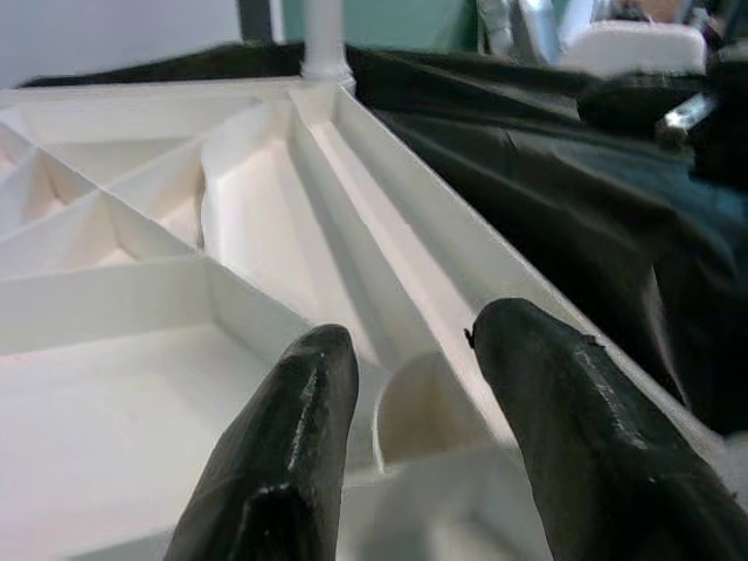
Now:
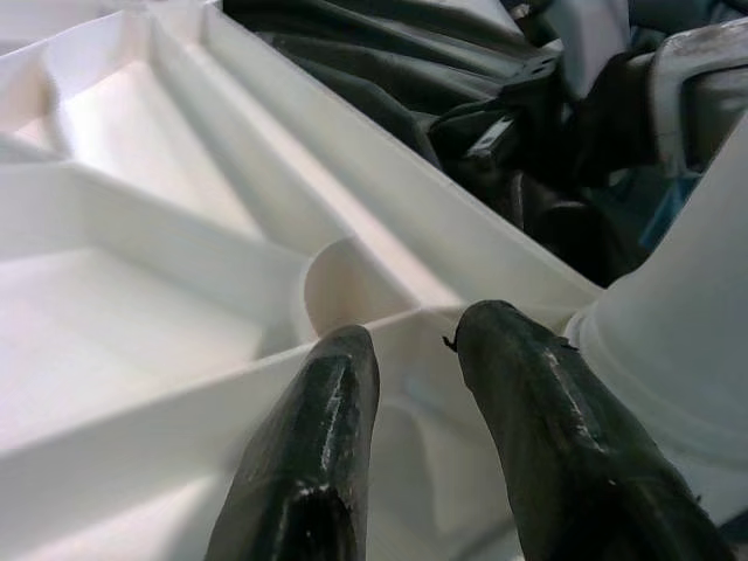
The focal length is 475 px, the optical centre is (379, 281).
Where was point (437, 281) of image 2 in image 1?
hidden
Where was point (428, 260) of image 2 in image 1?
hidden
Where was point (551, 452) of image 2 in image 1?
on the gripper
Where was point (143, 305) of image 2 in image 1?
hidden
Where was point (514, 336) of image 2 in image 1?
on the gripper
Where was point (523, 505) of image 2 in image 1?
on the gripper
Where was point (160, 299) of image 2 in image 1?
hidden
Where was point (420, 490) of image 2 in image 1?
out of view
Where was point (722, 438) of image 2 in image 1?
out of view
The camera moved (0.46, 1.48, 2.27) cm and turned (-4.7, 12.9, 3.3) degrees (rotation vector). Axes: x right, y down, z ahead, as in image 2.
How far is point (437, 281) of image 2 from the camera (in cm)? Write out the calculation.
Match in image 1: hidden, so can't triangulate
Depth ≈ 15.0 cm
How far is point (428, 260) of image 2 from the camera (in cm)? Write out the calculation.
Match in image 1: hidden, so can't triangulate
Depth ≈ 15.5 cm
